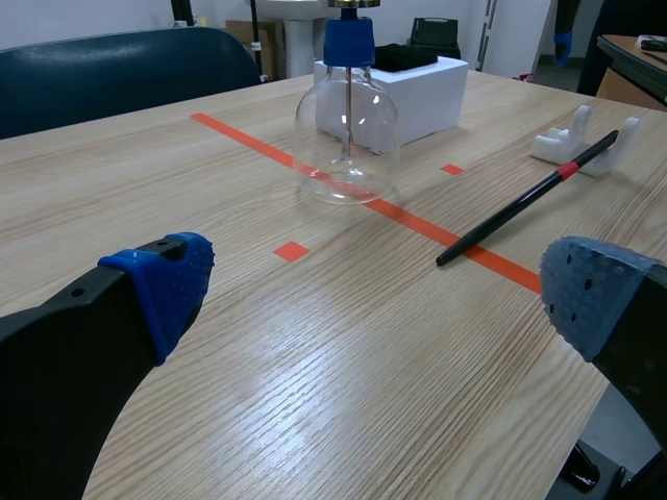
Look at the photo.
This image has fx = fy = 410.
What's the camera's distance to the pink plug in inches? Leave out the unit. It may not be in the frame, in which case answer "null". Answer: null
Locate the flask and estimate the distance from the camera (inches). It may not be in the frame, in which case answer "null". Answer: (346,136), 12.9 in
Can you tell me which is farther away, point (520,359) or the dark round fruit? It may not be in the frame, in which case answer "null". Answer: null
